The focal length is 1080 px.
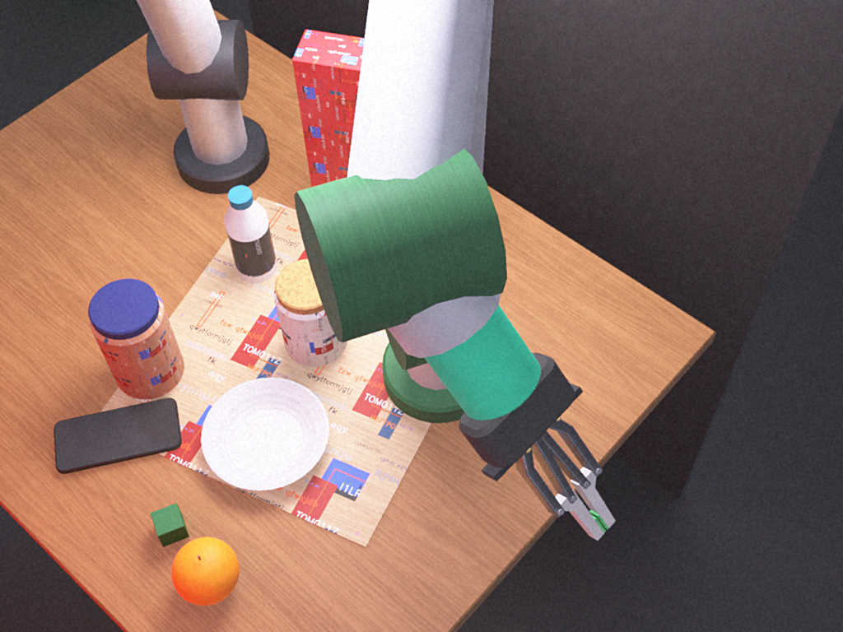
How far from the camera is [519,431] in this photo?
801mm

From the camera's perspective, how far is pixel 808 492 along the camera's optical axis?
2.013 metres

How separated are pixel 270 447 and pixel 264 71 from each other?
0.674 meters

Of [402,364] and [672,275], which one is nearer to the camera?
[402,364]

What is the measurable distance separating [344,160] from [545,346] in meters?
0.358

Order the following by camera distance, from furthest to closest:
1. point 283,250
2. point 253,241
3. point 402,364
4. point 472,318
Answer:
point 283,250
point 253,241
point 402,364
point 472,318

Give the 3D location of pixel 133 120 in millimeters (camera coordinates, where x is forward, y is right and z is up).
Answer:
(1656, -439, 299)

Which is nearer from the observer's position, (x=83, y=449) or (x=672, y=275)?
(x=83, y=449)

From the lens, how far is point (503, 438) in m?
0.795

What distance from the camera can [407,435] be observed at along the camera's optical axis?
4.381 ft

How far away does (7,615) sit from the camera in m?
1.907

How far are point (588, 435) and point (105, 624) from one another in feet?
3.347

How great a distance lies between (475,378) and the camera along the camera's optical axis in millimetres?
768

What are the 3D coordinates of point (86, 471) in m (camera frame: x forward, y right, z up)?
(1.319, -0.407, -0.189)

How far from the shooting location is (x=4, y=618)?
1905 millimetres

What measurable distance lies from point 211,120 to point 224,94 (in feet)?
0.220

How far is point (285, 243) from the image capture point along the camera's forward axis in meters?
1.511
